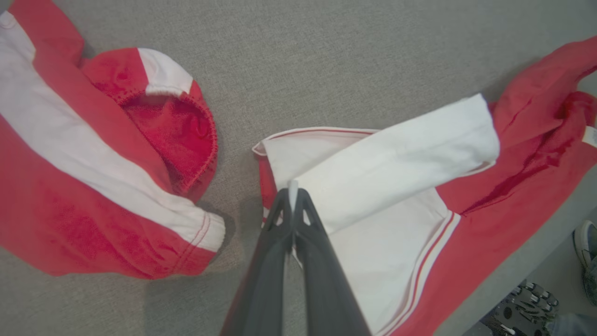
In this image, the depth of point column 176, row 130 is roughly 15.1 centimeters.
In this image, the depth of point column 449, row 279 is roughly 20.3 centimeters.
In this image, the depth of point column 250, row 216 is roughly 17.9 centimeters.
